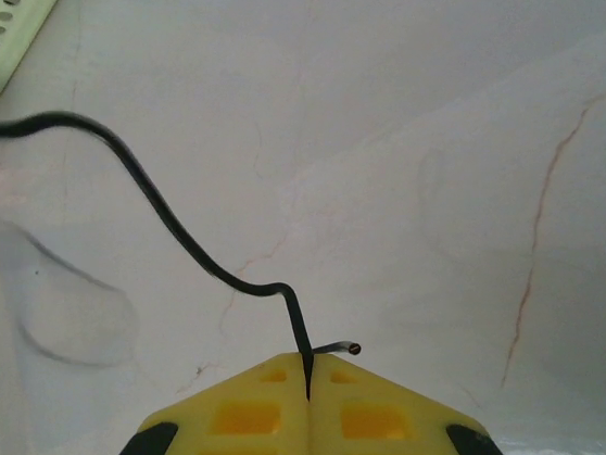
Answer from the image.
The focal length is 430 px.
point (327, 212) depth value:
14 cm
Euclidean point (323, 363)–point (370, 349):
5 cm
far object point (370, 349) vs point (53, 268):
point (53, 268)
